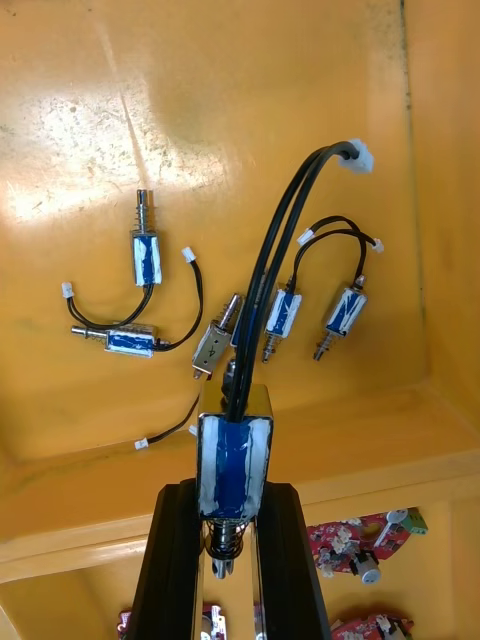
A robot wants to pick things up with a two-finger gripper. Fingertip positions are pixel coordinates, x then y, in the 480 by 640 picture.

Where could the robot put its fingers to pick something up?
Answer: [[312, 301], [366, 322]]

